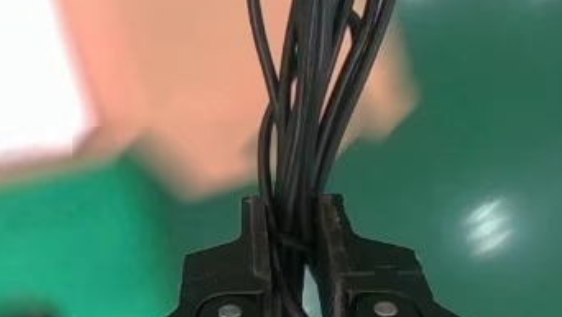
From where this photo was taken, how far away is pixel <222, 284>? About 4.7 inches.
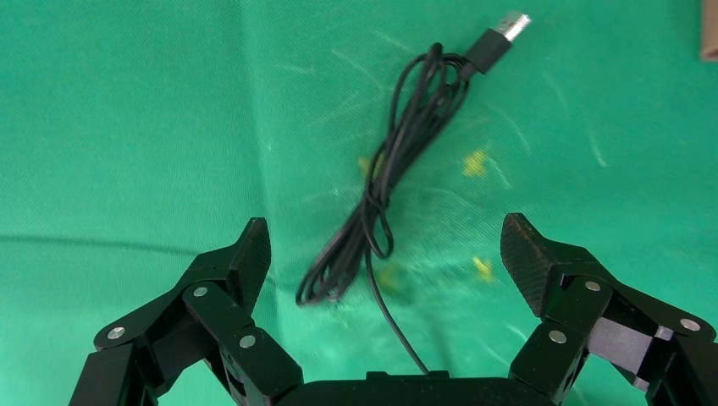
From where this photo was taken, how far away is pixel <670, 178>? About 6.8 inches.
